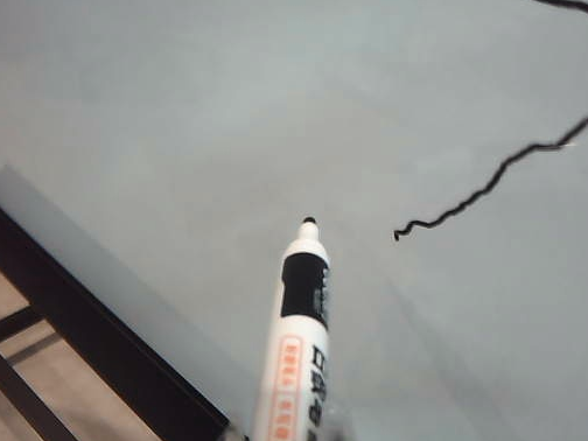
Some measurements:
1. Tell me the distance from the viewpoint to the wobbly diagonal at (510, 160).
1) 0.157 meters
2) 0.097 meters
1
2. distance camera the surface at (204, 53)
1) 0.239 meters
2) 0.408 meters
1
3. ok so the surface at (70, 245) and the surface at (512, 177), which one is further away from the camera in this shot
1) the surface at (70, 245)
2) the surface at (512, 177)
1
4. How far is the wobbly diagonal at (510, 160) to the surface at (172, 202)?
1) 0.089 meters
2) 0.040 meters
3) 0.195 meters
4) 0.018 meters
3
